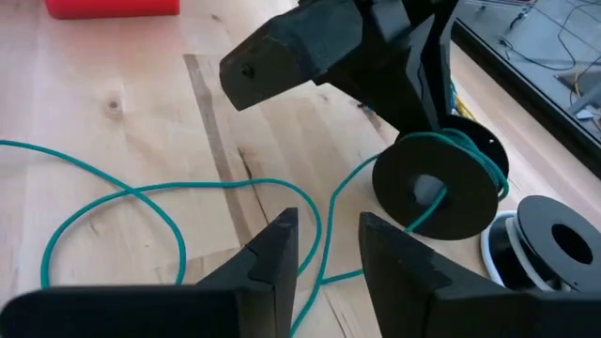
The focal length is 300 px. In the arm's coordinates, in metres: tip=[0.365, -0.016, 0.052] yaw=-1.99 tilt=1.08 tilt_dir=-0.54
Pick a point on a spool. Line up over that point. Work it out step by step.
Spool: pixel (539, 239)
Spot straight below the gripper: (296, 283)
Offset right in the picture ≈ 0.137 m
Offset up in the picture ≈ 0.027 m
Picture right, in the arm's axes = (cos(yaw), sin(yaw)) = (cos(-1.99), sin(-1.99)) = (-0.407, -0.913)
Picture up, in the arm's axes = (-sin(yaw), cos(yaw)) = (0.913, -0.407)
Move = offset right × picture right + offset up × picture up = 0.137 × (-0.407, -0.913) + 0.027 × (0.913, -0.407) = (-0.031, -0.136) m
Target = tip + move = (0.365, -0.016) + (-0.031, -0.136) = (0.334, -0.152) m
Length of the move = √((-0.031)² + (-0.136)²) = 0.139 m
Lined up to begin with (within 0.02 m)? 0.139 ≥ 0.02, so no
